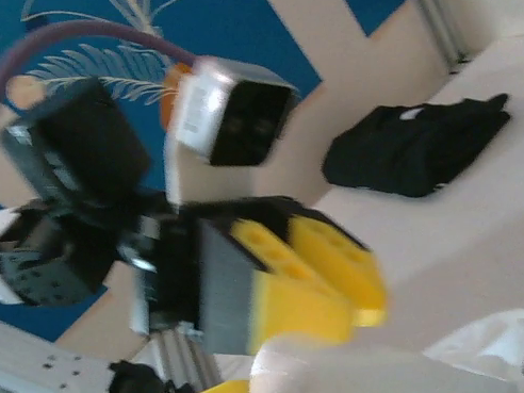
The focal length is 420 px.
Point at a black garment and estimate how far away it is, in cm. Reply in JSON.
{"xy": [404, 150], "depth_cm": 55.6}
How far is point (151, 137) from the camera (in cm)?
68.4
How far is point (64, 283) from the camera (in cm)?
27.5
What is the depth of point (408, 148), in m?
0.549
